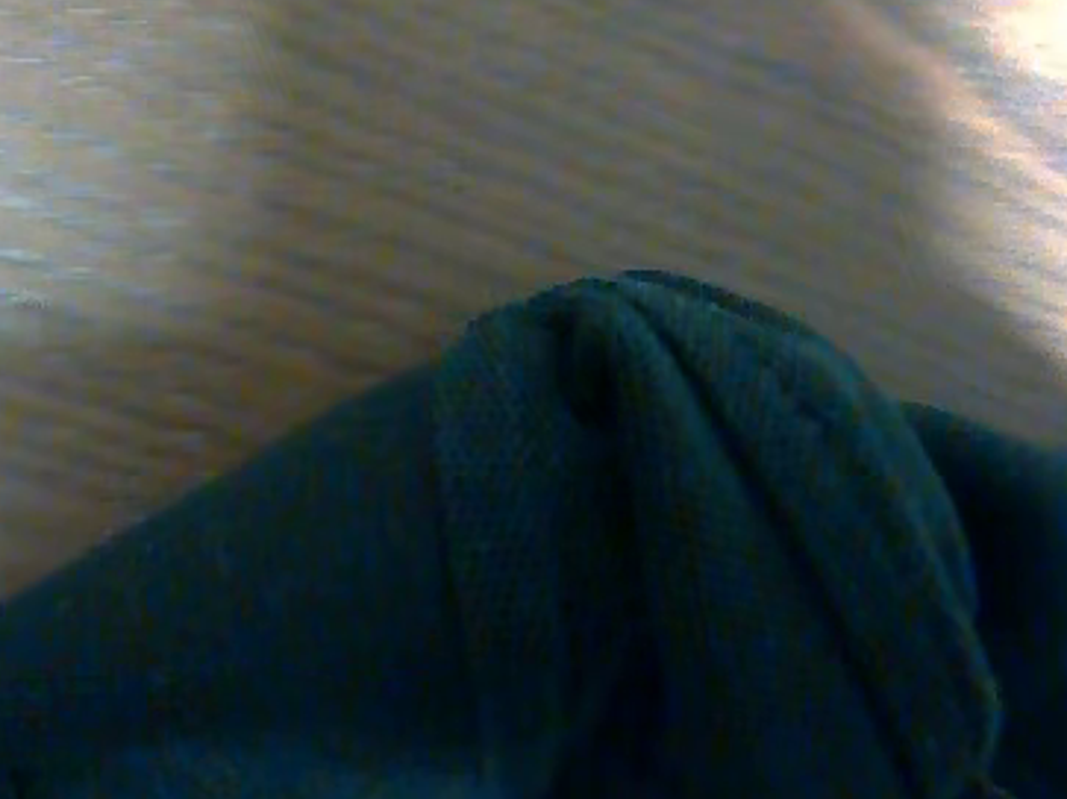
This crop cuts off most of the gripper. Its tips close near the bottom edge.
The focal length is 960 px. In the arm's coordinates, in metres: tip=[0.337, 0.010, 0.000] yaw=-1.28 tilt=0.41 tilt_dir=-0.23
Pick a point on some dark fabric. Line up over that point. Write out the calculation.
Dark fabric: pixel (536, 688)
Going straight down, the gripper lands at: (426, 779)
Offset right in the image ≈ 0.009 m
Offset up in the image ≈ 0.011 m
Image right, in the arm's axes = (cos(yaw), sin(yaw)) = (cos(-1.28), sin(-1.28)) = (0.287, -0.958)
Image up, in the arm's axes = (-sin(yaw), cos(yaw)) = (0.958, 0.287)
Move = offset right * image right + offset up * image up = 0.009 * (0.287, -0.958) + 0.011 * (0.958, 0.287) = (0.013, -0.005) m
Target = tip + move = (0.337, 0.010) + (0.013, -0.005) = (0.350, 0.005) m
Distance to move = sqrt(0.013^2 + (-0.005)^2) = 0.014 m
Already lined up (within 0.02 m)? 0.014 < 0.02, so yes
